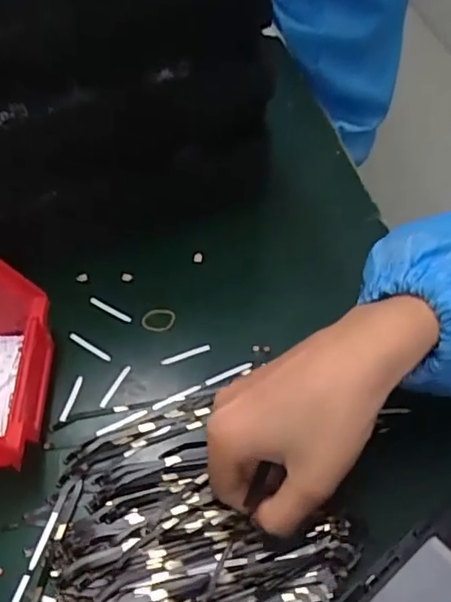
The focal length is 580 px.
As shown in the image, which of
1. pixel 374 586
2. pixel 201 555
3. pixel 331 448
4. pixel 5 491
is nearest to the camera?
pixel 374 586

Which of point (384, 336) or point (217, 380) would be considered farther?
point (217, 380)

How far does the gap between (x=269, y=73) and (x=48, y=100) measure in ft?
0.468

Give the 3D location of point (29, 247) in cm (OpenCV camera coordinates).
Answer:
(-12.3, -2.8, 39.6)

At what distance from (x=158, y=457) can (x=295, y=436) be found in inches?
4.02

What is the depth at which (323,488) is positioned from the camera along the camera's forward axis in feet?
0.839

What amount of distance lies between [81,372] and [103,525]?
0.104m

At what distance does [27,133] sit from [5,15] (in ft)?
0.190

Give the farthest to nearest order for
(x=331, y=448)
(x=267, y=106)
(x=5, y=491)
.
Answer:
(x=267, y=106) > (x=5, y=491) > (x=331, y=448)

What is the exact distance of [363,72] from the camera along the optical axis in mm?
826

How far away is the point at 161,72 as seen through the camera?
363mm

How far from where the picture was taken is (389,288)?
294 mm

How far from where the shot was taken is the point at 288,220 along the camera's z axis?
46.5 cm

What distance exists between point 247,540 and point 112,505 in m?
0.077

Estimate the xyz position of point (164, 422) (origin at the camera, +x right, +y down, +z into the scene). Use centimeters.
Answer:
(-3.6, 7.4, 34.1)

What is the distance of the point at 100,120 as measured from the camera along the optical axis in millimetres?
365

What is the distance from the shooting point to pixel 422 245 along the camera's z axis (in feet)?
0.960

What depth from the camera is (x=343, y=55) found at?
78.4 centimetres

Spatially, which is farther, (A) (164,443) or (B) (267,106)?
(B) (267,106)

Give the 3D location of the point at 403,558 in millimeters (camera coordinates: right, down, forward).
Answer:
(66, 95, 197)

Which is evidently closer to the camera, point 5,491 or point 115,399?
point 5,491

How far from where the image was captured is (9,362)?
0.361 m

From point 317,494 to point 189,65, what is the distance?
25.0 centimetres
